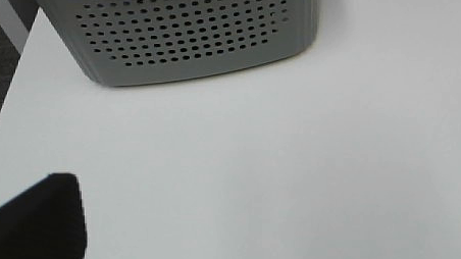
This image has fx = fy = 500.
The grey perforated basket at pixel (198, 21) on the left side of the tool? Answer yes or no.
yes
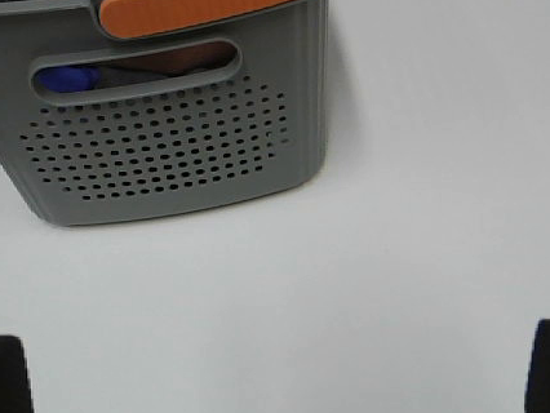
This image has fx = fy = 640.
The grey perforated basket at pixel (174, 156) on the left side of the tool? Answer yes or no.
yes
